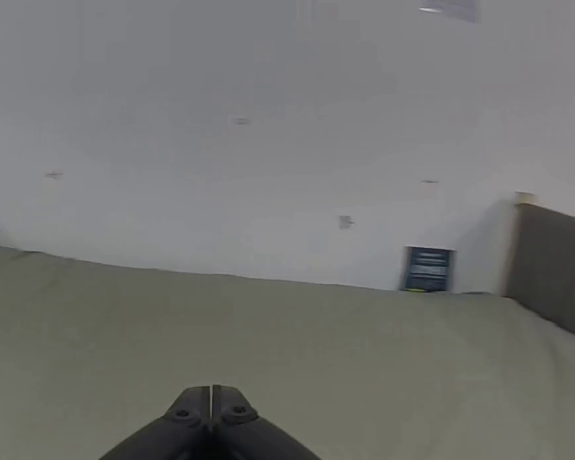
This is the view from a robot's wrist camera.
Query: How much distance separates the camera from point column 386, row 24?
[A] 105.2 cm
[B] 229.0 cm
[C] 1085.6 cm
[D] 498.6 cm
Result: [A] 105.2 cm
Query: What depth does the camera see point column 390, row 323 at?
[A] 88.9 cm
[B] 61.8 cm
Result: [A] 88.9 cm
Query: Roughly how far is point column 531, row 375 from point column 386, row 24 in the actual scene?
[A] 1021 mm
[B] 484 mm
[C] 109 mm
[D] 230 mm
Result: [A] 1021 mm
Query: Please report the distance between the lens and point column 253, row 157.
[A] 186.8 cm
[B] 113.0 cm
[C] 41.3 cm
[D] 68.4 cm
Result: [B] 113.0 cm
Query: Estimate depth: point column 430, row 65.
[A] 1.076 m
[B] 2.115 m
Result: [A] 1.076 m
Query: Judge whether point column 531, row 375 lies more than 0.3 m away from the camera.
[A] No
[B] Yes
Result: [B] Yes
